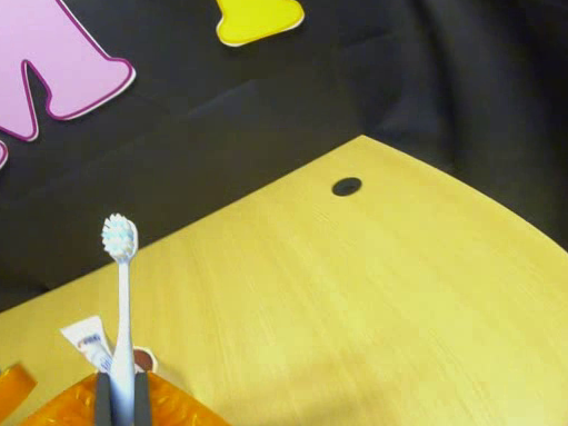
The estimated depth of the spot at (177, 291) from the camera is 50.8 centimeters.
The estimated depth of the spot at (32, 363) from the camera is 43.7 centimeters.
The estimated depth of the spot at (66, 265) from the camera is 58.1 centimeters.
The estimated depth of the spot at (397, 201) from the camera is 51.3 centimeters.
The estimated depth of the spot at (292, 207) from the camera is 59.2 centimeters.
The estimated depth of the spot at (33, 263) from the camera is 54.5 centimeters.
